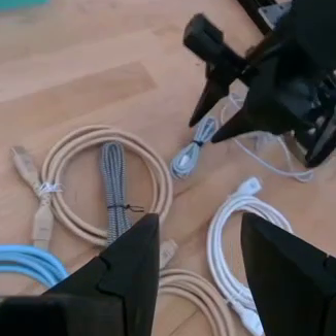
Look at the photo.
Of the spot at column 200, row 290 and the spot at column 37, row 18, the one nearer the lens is the spot at column 200, row 290.
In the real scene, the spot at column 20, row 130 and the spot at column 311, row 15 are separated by 30.0 cm, point to point.
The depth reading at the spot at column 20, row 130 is 36.2 cm.
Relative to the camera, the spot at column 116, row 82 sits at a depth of 44.2 cm.
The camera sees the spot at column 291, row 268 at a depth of 7.1 cm.
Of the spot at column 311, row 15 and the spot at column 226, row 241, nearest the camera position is the spot at column 311, row 15.
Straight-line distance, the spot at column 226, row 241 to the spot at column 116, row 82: 25.0 cm.
